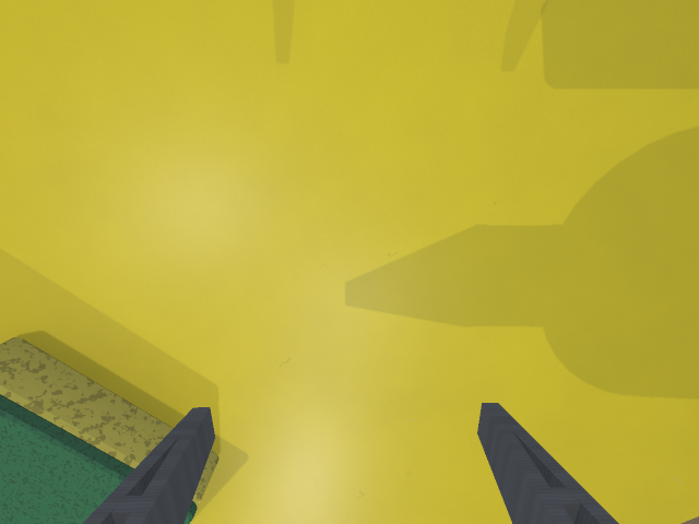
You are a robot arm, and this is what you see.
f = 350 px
**Question:** Between pixel (180, 177) and pixel (583, 299), what's the distance?
[A] 8.9 centimeters
[B] 15.9 centimeters
**Answer:** [B] 15.9 centimeters

**Question:** Give the depth of pixel (180, 177) relative to the camera.
[A] 4.1 centimeters
[B] 7.1 centimeters
[C] 12.6 centimeters
**Answer:** [C] 12.6 centimeters

**Question:** Looking at this photo, what's the depth of the sponge at pixel (67, 440)?
[A] 22.8 centimeters
[B] 3.9 centimeters
[C] 12.6 centimeters
[D] 7.0 centimeters
**Answer:** [C] 12.6 centimeters

**Question:** How far away does pixel (634, 442) sit from the point where this was shot?
[A] 7.1 centimeters
[B] 10.6 centimeters
[C] 23.5 centimeters
[D] 15.8 centimeters
**Answer:** [D] 15.8 centimeters

**Question:** Is the distance from the camera to pixel (261, 406) greater than the distance to pixel (51, 171)?
[A] Yes
[B] No
**Answer:** [A] Yes

**Question:** Compare pixel (583, 299) with pixel (389, 43): which one is closer to the camera?
[A] pixel (583, 299)
[B] pixel (389, 43)
**Answer:** [B] pixel (389, 43)

**Question:** what depth is pixel (52, 457) at
[A] 5.9 centimeters
[B] 12.6 centimeters
[C] 27.0 centimeters
[D] 2.7 centimeters
**Answer:** [B] 12.6 centimeters

**Question:** Distance, pixel (261, 406) to the sponge at pixel (67, 440)?
[A] 3.4 centimeters
[B] 1.7 centimeters
[C] 0.8 centimeters
[D] 6.9 centimeters
**Answer:** [D] 6.9 centimeters

